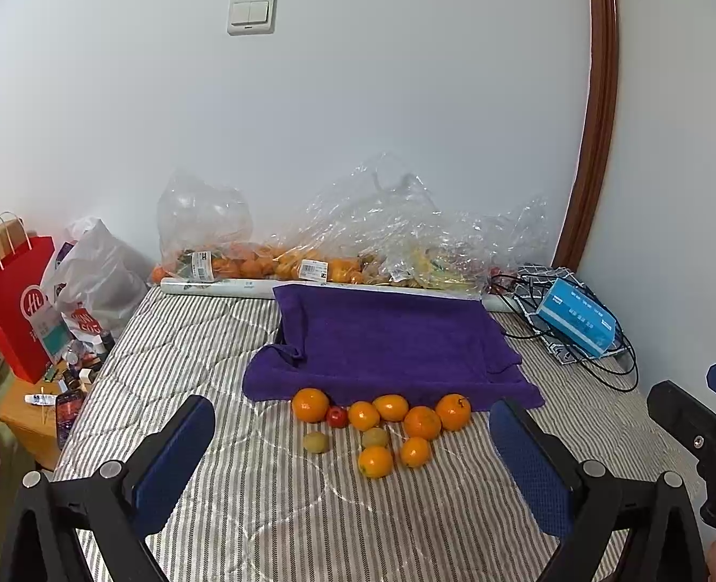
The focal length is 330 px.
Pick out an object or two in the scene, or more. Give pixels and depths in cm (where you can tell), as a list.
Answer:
- purple towel (391, 344): 48.2 cm
- striped mattress (304, 547): 22.3 cm
- loose fruit (380, 426): 35.7 cm
- blue tissue box (577, 321): 49.1 cm
- red paper bag (19, 308)

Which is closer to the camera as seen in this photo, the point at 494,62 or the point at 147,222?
the point at 494,62

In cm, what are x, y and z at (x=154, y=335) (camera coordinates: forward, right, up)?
(44.1, -31.7, -6.6)

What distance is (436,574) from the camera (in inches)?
8.12

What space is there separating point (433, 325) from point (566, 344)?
0.258m

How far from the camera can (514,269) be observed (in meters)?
0.644

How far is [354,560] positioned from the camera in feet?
0.712

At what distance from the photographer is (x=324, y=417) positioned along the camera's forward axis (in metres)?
0.349

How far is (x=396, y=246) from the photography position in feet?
2.044

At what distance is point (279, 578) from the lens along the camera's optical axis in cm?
19.3

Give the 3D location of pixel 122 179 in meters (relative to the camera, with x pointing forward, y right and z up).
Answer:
(0.542, -0.499, 0.244)

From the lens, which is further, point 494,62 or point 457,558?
point 494,62

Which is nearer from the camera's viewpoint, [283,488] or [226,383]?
[283,488]

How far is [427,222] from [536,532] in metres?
0.548

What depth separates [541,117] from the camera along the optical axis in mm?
590

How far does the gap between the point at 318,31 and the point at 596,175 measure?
70.1cm

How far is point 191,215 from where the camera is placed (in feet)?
1.384

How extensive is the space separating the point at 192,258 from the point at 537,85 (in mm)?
795
